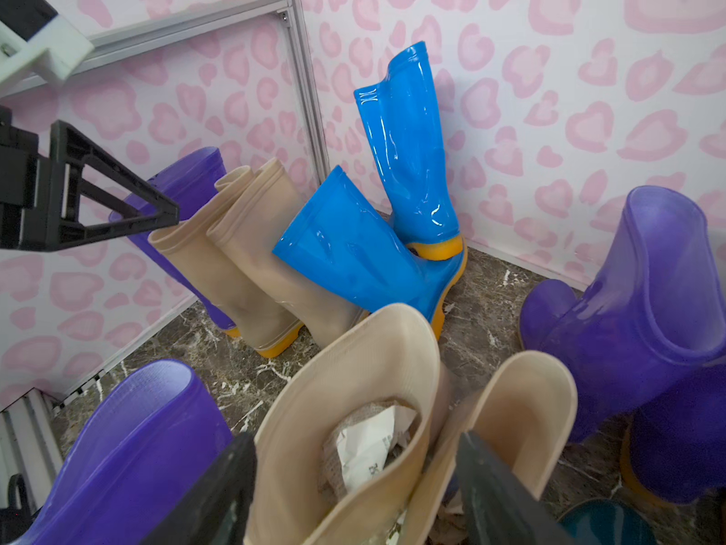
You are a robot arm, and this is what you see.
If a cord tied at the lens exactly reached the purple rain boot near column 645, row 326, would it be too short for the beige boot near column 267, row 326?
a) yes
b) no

a

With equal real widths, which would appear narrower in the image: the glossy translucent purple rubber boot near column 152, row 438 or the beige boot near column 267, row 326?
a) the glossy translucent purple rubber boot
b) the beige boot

b

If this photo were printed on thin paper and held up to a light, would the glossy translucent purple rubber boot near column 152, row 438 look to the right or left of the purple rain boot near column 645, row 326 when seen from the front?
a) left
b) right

a

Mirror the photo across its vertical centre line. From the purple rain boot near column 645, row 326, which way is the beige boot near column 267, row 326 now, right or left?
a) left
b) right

b

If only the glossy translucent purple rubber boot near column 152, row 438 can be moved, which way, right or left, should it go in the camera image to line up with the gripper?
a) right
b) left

a

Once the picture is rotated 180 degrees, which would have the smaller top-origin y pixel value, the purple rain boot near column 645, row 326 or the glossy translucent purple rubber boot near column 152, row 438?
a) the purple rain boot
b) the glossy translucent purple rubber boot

b

